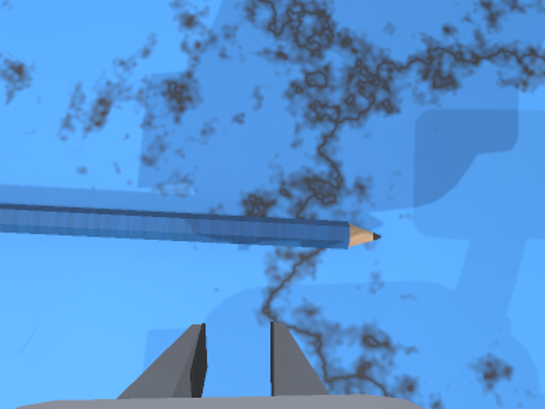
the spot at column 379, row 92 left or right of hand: right
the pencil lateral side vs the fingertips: left
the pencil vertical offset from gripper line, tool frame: 0.020 m up
